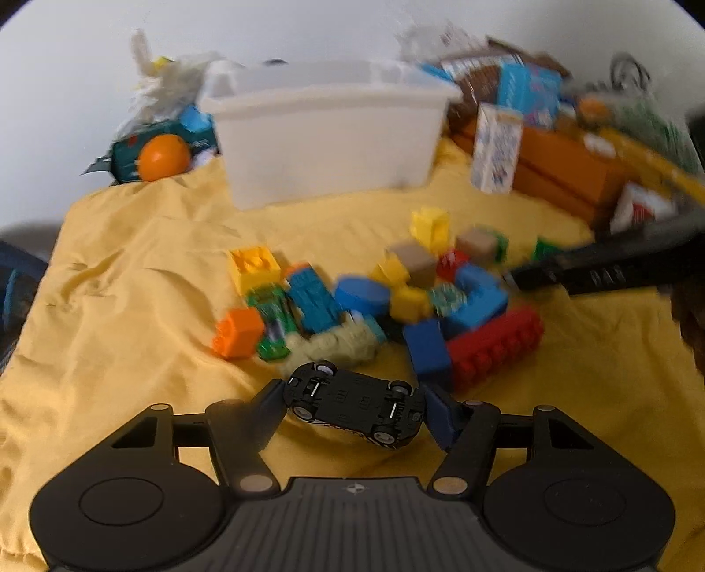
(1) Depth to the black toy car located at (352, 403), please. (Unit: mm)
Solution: 139 mm
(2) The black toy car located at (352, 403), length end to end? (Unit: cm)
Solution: 6.2 cm
